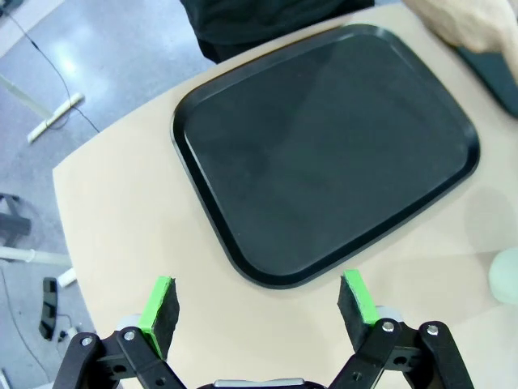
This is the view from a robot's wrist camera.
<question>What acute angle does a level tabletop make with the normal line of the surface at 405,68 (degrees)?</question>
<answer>88</answer>
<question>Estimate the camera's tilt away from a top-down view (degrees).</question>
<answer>16</answer>
